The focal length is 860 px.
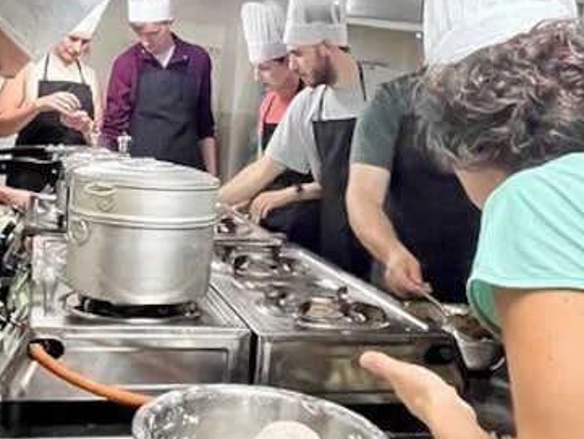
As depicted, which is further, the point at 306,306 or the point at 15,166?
the point at 15,166

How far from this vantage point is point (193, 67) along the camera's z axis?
13.4 feet

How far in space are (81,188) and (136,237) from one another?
10cm

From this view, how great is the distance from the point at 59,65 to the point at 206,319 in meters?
2.55

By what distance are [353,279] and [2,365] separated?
733 millimetres

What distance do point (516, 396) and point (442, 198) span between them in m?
1.48

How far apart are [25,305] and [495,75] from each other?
0.71 m

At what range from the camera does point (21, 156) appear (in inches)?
111

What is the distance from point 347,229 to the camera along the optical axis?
100 inches

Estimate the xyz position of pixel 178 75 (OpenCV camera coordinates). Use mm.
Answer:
(-538, -675, 4055)

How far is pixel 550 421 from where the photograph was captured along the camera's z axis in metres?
0.63

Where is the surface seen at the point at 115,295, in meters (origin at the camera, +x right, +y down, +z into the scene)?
(-0.23, 0.10, 1.11)

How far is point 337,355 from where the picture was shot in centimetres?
115

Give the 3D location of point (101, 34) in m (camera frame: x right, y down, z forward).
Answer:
(-1.08, -1.04, 4.84)

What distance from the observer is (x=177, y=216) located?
3.63 feet

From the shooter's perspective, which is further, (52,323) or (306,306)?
(306,306)

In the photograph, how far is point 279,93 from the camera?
11.6ft

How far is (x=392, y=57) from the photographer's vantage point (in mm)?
5210

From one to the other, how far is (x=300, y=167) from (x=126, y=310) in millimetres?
1851

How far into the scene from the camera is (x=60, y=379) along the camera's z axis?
1.01 meters

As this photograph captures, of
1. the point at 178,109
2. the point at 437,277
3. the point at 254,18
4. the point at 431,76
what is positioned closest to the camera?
the point at 431,76

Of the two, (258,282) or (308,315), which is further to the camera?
(258,282)

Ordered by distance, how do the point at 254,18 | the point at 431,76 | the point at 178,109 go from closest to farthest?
the point at 431,76
the point at 254,18
the point at 178,109
